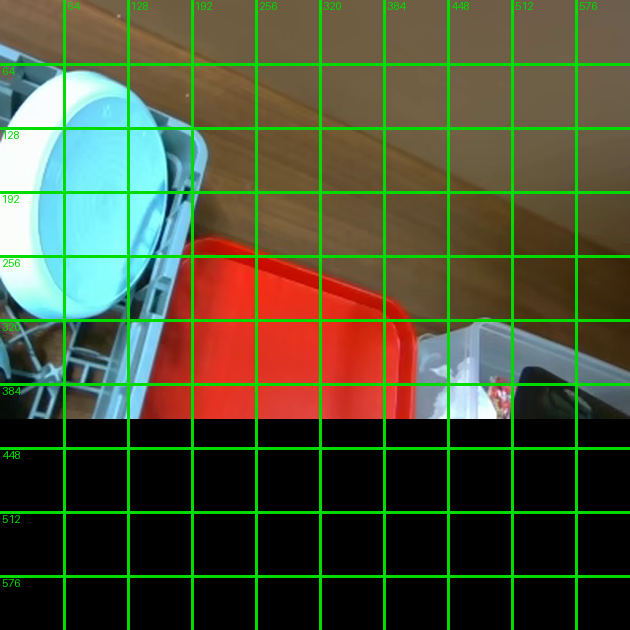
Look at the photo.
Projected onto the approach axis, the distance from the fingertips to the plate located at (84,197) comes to 25cm.
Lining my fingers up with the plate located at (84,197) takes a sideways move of 13cm to the left.
